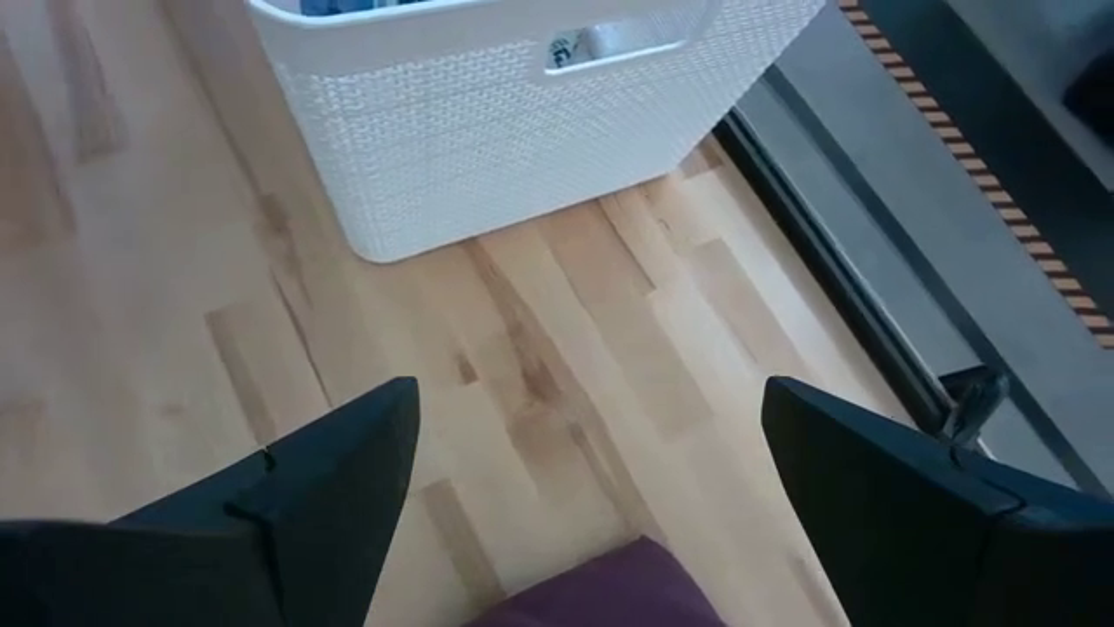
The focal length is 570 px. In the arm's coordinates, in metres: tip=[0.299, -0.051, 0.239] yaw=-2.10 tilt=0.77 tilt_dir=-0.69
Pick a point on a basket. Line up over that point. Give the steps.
Basket: pixel (465, 138)
Spot straight below the gripper: (509, 505)
Error right in the image ≈ -0.037 m
Error up in the image ≈ 0.153 m
Image right, in the arm's axes = (cos(yaw), sin(yaw)) = (cos(-2.10), sin(-2.10)) = (-0.505, -0.863)
Image up, in the arm's axes = (-sin(yaw), cos(yaw)) = (0.863, -0.505)
Move = error right × image right + error up × image up = -0.037 × (-0.505, -0.863) + 0.153 × (0.863, -0.505) = (0.151, -0.045) m
Target = tip + move = (0.299, -0.051) + (0.151, -0.045) = (0.450, -0.096) m
Length of the move = √(0.151² + (-0.045)²) = 0.158 m
Lined up to begin with (within 0.02 m)? 0.158 ≥ 0.02, so no
